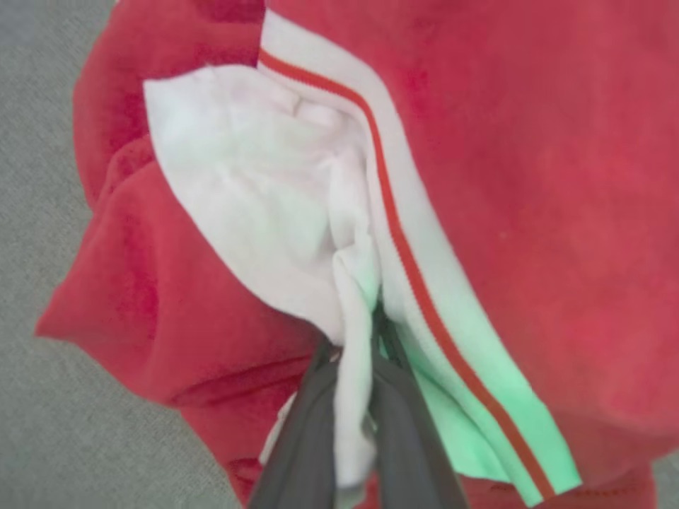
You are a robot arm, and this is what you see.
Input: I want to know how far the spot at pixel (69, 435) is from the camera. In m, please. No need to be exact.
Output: Looks like 0.13 metres.
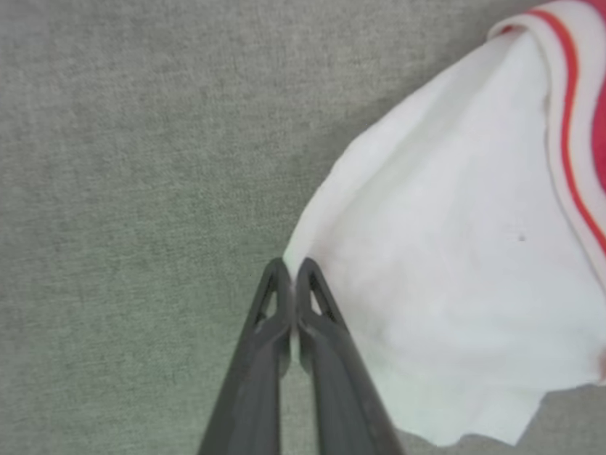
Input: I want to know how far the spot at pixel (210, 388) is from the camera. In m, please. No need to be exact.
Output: Looks like 0.12 metres.
